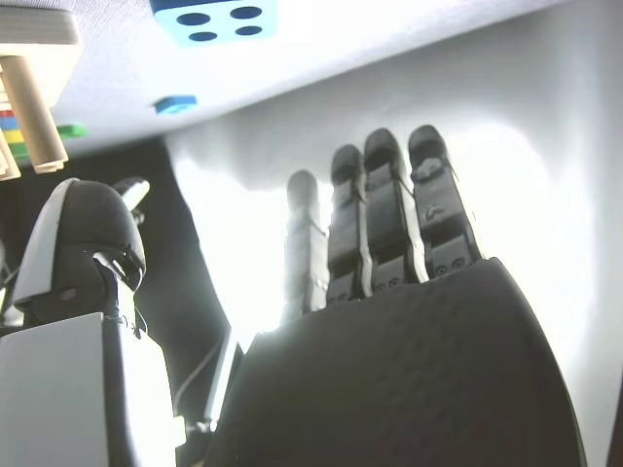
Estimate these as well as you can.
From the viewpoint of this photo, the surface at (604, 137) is 9.1 inches away.
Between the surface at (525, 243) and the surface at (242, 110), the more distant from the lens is the surface at (242, 110).
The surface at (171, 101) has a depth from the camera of 10.5 inches.
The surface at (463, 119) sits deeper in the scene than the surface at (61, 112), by 2.2 inches.
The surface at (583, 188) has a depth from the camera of 10.0 inches.
